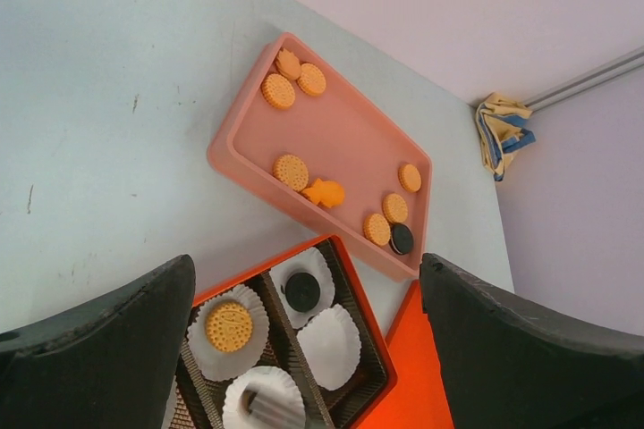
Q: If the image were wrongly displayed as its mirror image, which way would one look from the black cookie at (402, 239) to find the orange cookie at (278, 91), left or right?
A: right
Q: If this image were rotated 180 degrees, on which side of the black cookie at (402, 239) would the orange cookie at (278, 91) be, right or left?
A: right
